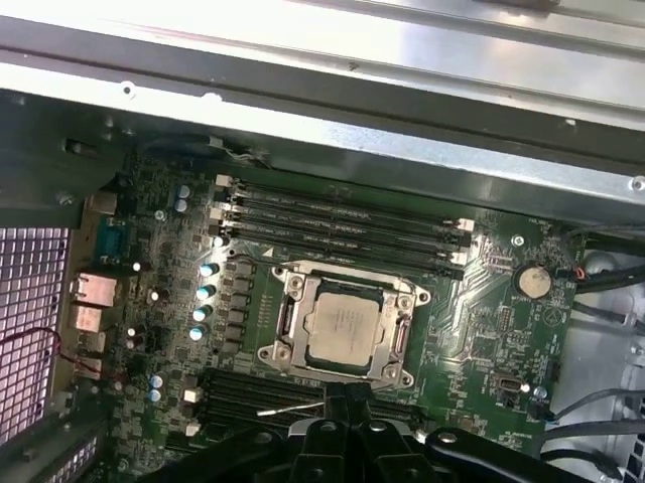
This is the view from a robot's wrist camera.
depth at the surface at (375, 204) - 10.1in
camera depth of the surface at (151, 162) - 10.2in
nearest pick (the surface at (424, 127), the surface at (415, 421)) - the surface at (424, 127)
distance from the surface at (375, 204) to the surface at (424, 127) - 5.9in
